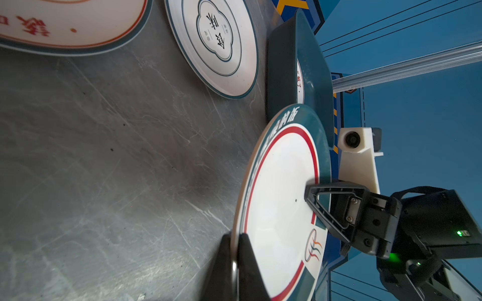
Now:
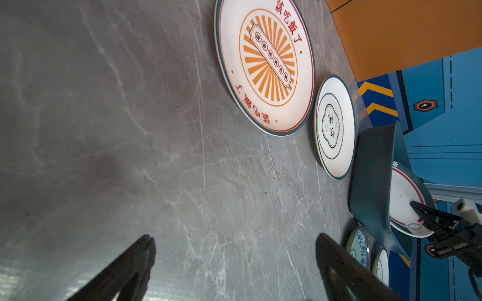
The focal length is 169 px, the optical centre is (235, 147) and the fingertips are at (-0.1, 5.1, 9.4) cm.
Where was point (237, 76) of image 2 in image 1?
out of view
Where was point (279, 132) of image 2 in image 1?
[87, 48]
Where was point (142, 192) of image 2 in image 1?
out of view
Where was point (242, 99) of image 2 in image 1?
out of view
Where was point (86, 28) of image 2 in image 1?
out of view
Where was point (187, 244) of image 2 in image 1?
out of view
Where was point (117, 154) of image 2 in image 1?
out of view
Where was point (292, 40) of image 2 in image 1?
out of view
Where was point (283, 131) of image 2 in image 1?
[96, 44]
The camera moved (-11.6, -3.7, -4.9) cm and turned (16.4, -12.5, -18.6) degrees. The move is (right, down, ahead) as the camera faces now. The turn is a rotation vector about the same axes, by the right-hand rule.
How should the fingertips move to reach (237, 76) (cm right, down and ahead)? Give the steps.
Same point in image 1: out of view, so can't triangulate
Estimated depth ≈ 18.3 cm
Right of the camera ≈ 0.2 cm
Down from the camera ≈ -7.3 cm
From the fingertips = (right, down, depth) − fingertips = (0.2, -7.3, 18.3) − (-0.1, 5.1, 9.4) = (0.3, -12.4, 8.9) cm
Between the fingers? no
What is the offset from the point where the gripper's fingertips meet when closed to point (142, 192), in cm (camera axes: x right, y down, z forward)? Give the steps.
Same point in image 1: out of view, so can't triangulate
Estimated depth ≈ 13.0 cm
Right of the camera ≈ -7.1 cm
Down from the camera ≈ 3.2 cm
From the fingertips = (right, down, depth) − fingertips = (-7.1, 3.2, 13.0) − (-0.1, 5.1, 9.4) = (-7.0, -1.9, 3.6) cm
Between the fingers? no
